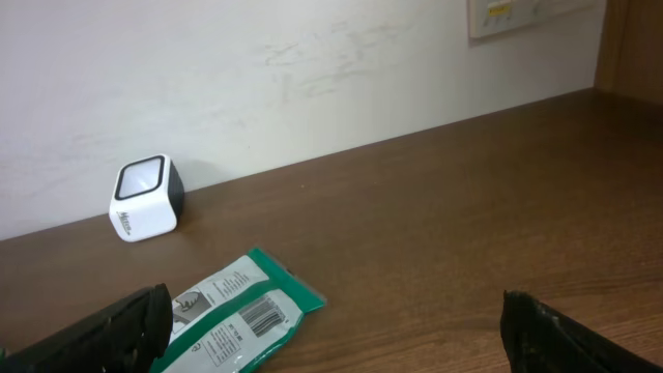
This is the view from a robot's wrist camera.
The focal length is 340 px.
end-effector offset to the packet near column 238, row 314: Left by 8.4cm, down by 16.7cm, forward by 16.1cm.
